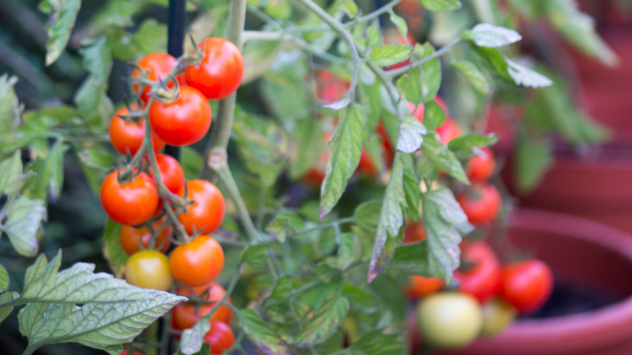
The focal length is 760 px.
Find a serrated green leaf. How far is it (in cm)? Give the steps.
Pixel: (388, 221)
Endpoints: (370, 282), (401, 159)
Size in the image = √((401 - 370)² + (282 - 159)²) = 127 px
Actual size ≈ 6.0 cm
Depth = focal length × actual size / size in the image = 760 × 6.0 / 127 = 35.9 cm
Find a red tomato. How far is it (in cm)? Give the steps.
Pixel: (181, 118)
Endpoints: (153, 128), (210, 107)
Size in the image = √((210 - 153)² + (128 - 107)²) = 61 px
Actual size ≈ 2.9 cm
Depth = focal length × actual size / size in the image = 760 × 2.9 / 61 = 36.1 cm
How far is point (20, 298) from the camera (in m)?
0.346
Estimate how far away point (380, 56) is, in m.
0.382
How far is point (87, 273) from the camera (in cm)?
34.8
